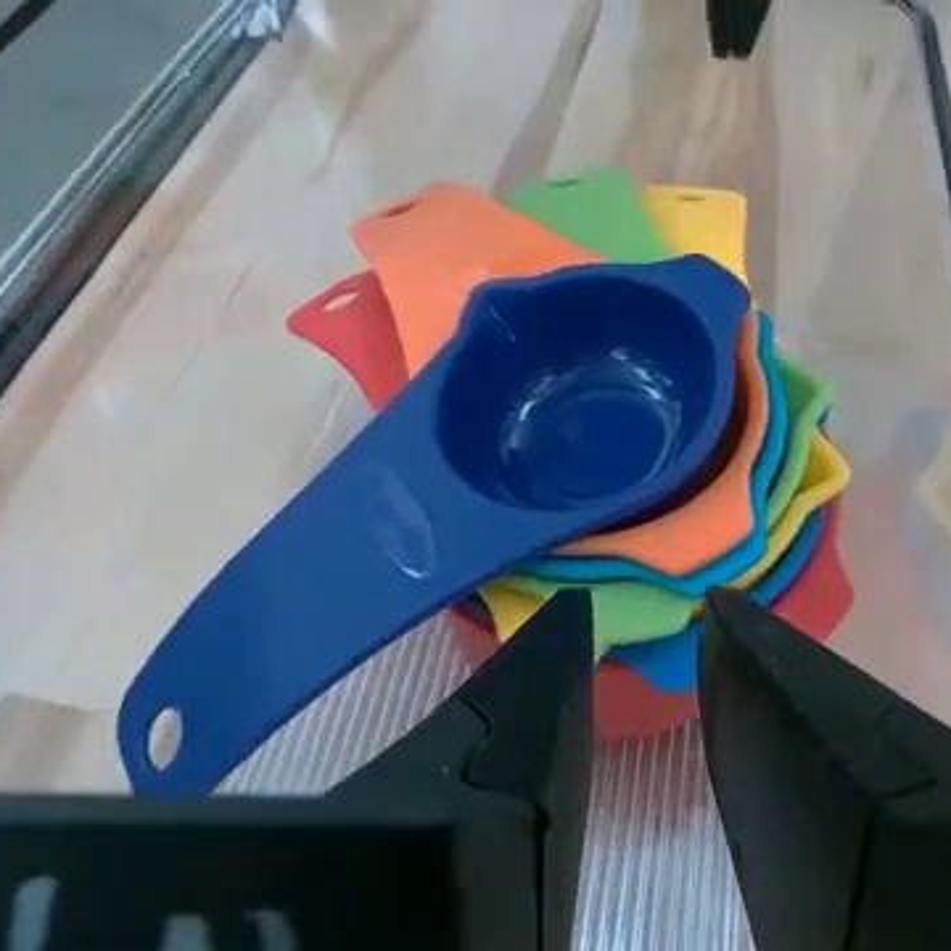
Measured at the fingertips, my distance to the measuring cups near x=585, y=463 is 5.4 centimetres.
